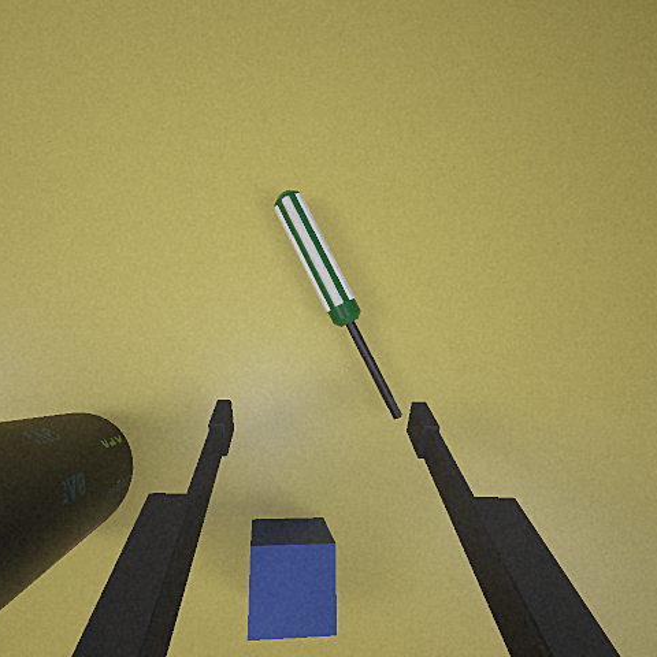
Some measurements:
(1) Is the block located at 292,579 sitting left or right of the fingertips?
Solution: Left.
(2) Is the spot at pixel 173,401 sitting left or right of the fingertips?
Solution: Left.
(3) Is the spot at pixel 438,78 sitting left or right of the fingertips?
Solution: Right.
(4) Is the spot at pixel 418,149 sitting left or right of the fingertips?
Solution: Right.
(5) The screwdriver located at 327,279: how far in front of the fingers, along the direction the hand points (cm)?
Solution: 4.2 cm.
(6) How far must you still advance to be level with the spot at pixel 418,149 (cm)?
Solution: 11.4 cm.
